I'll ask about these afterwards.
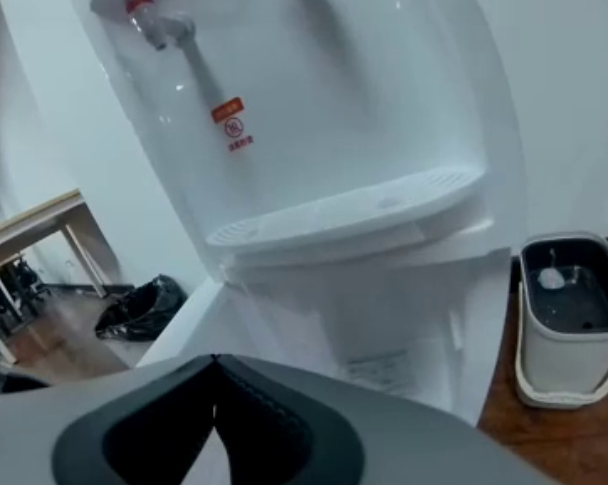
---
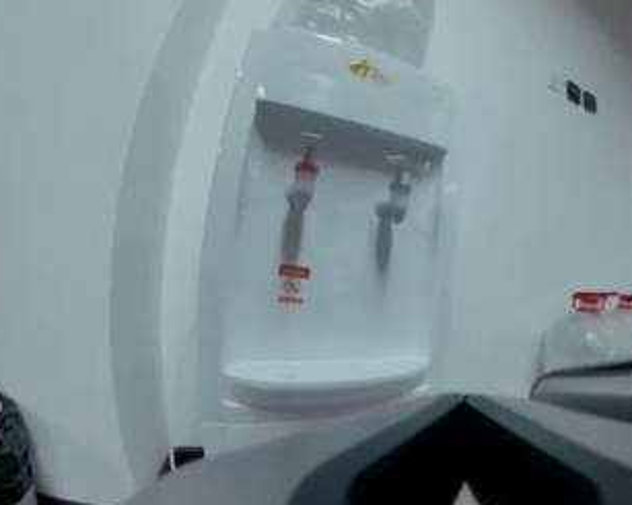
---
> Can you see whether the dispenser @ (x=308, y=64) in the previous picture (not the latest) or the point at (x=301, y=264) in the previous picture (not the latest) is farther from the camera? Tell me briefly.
The point at (x=301, y=264) in the previous picture (not the latest) is the more distant one.
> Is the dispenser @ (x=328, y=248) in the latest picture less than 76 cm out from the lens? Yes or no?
yes
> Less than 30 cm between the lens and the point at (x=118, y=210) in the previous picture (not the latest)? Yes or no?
no
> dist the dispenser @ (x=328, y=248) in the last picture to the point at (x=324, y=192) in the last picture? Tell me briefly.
Just about 6.5 cm.
